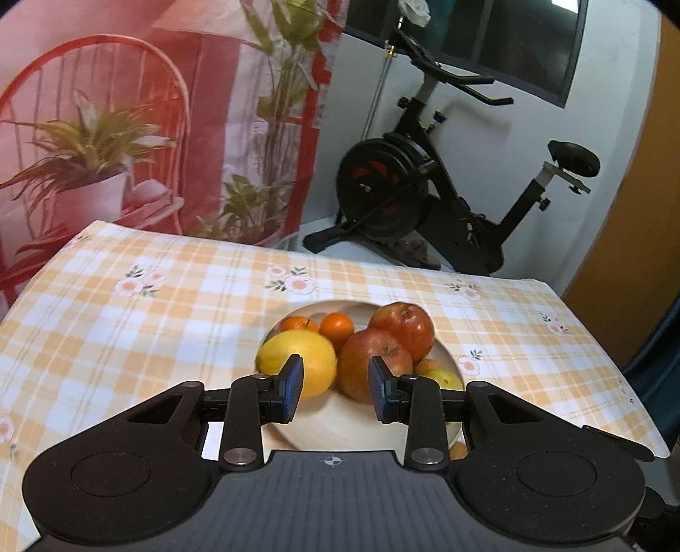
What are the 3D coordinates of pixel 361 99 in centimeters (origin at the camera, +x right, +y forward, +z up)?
(14.6, 138.4, 94.0)

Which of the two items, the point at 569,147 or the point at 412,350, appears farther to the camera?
the point at 569,147

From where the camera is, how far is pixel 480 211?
132.8cm

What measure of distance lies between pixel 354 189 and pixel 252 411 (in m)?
1.442

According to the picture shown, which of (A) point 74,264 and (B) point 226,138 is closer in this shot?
(A) point 74,264

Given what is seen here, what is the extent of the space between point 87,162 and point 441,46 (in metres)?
1.722

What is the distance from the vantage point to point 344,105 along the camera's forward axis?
4.428ft

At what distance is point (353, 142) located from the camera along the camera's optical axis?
1502 mm

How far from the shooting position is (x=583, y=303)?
0.685 meters

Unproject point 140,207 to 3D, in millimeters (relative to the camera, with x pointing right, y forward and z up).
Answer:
(-369, 518, 153)

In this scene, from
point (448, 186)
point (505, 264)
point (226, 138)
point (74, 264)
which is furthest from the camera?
point (505, 264)

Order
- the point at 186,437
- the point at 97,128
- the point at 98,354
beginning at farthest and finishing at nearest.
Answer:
1. the point at 97,128
2. the point at 98,354
3. the point at 186,437

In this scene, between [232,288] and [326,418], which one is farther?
[232,288]

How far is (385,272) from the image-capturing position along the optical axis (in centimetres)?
46.7

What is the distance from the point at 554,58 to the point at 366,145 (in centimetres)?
104.8

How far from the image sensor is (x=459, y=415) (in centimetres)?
9.4

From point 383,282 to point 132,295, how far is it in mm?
329

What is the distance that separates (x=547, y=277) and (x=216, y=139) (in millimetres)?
1408

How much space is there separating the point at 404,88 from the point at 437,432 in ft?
5.581

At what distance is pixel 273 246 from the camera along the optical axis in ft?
3.315

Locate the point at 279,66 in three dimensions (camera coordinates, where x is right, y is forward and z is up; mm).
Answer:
(-129, 630, 536)

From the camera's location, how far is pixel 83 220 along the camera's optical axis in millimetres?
412

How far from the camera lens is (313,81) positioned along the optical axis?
0.763 m
